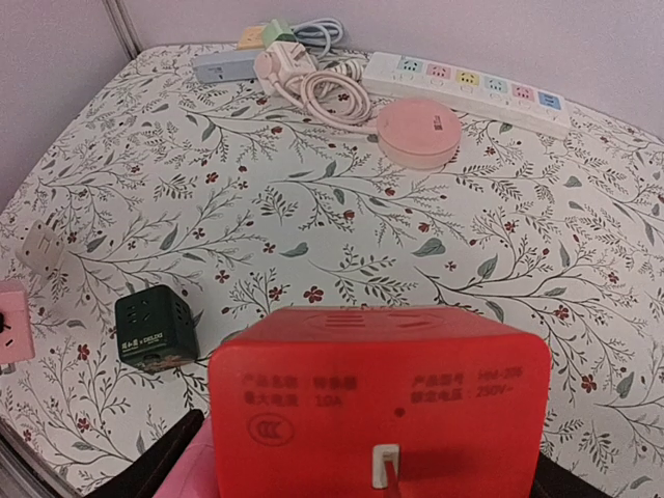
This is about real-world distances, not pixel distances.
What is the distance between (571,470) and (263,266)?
1.148 feet

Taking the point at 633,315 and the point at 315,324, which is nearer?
the point at 315,324

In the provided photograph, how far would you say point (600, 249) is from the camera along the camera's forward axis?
32.4cm

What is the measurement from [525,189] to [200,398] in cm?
40.7

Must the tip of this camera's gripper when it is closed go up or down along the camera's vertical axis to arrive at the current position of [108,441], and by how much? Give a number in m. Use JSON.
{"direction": "down", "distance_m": 0.130}

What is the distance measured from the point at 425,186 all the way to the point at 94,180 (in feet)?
1.47

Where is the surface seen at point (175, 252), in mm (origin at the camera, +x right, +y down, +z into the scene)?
(-168, 6, 353)

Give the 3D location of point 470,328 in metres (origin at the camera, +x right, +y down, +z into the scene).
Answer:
(0.026, 0.015, 0.062)

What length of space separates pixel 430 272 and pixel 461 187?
115 mm

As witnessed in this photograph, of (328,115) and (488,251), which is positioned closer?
(488,251)

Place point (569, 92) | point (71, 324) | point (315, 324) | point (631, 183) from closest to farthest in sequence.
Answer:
point (315, 324) → point (71, 324) → point (631, 183) → point (569, 92)

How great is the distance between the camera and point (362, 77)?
0.45 metres

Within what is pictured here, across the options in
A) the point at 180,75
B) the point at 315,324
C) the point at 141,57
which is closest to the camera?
the point at 315,324

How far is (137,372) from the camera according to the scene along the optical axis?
0.29 meters

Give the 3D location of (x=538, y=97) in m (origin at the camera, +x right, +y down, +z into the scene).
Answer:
(0.294, -0.215, 0.416)

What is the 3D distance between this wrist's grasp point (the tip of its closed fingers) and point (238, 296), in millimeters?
248

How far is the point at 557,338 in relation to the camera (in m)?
0.28

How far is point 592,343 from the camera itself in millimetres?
273

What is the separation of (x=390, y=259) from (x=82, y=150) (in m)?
0.51

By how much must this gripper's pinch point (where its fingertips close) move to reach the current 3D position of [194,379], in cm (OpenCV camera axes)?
(-12.5, 6.5, 19.1)

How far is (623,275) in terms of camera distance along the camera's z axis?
1.002 ft

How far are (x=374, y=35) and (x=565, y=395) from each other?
1.825ft

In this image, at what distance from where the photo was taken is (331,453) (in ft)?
0.17

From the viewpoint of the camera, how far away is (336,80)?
44.0 cm

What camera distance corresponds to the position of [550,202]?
1.176 ft

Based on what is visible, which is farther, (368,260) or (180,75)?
(180,75)

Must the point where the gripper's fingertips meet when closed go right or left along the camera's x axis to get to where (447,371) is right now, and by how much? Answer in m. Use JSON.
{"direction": "right", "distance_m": 0.017}
